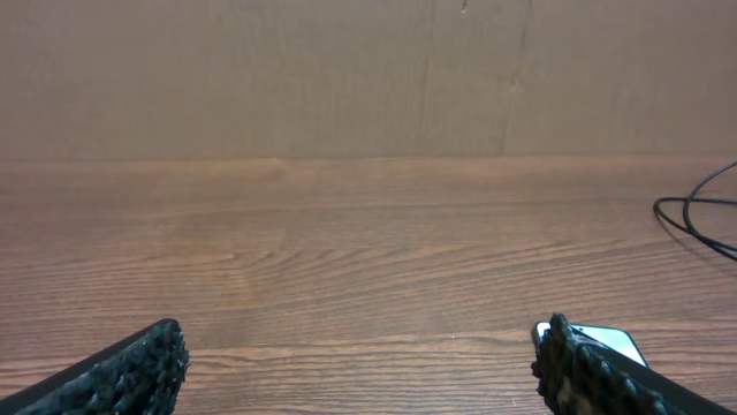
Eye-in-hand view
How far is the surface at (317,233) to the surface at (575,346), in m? 0.359 metres
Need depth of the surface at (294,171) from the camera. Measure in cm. 56.2 centimetres
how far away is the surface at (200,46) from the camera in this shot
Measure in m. 0.510 metres
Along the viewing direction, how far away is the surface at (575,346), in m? 0.083 metres
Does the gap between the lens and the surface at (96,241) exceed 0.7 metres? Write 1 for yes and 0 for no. 0
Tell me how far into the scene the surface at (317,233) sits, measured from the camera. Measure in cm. 42.6 centimetres
